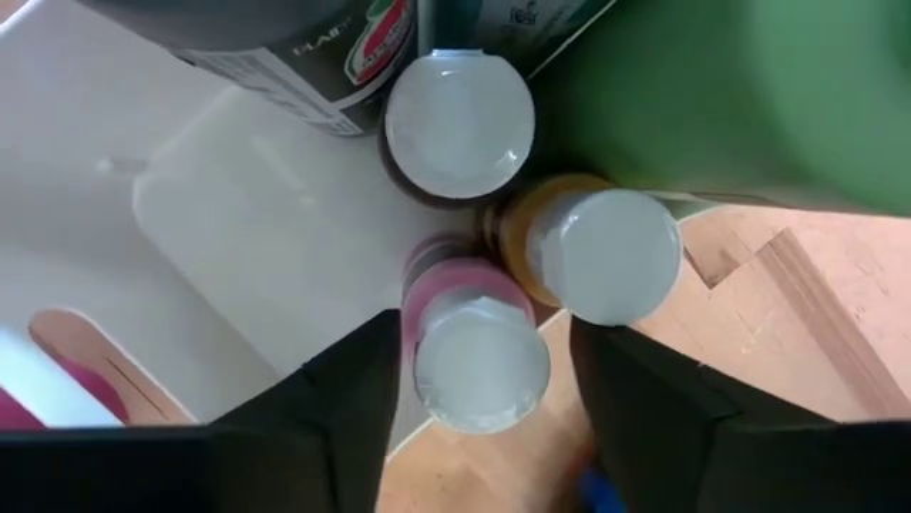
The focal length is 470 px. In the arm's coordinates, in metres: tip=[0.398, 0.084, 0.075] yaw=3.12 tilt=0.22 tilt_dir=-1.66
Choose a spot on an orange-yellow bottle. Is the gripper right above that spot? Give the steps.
Orange-yellow bottle: pixel (598, 257)
Where the gripper would land: (498, 331)
Error right in the picture: about 0.016 m
Error up in the picture: about 0.020 m
Picture right, in the arm's axes = (cos(yaw), sin(yaw)) = (cos(3.12), sin(3.12)) = (-1.000, 0.022)
Picture up, in the arm's axes = (-sin(yaw), cos(yaw)) = (-0.022, -1.000)
Move = error right * picture right + error up * picture up = 0.016 * (-1.000, 0.022) + 0.020 * (-0.022, -1.000) = (-0.016, -0.020) m
Target = tip + move = (0.398, 0.084) + (-0.016, -0.020) = (0.382, 0.064) m
Length of the move = sqrt((-0.016)^2 + (-0.020)^2) = 0.026 m
Lined up (within 0.02 m)? 0.026 >= 0.02, so no
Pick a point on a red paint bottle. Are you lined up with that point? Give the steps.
Red paint bottle: pixel (477, 355)
Where the gripper would land: (498, 331)
Error right in the picture: about -0.007 m
Error up in the picture: about 0.004 m
Picture right, in the arm's axes = (cos(yaw), sin(yaw)) = (cos(3.12), sin(3.12)) = (-1.000, 0.022)
Picture up, in the arm's axes = (-sin(yaw), cos(yaw)) = (-0.022, -1.000)
Move = error right * picture right + error up * picture up = -0.007 * (-1.000, 0.022) + 0.004 * (-0.022, -1.000) = (0.007, -0.004) m
Target = tip + move = (0.398, 0.084) + (0.007, -0.004) = (0.405, 0.080) m
Length of the move = sqrt(0.007^2 + (-0.004)^2) = 0.008 m
Lined up (within 0.02 m)? 0.008 < 0.02, so yes
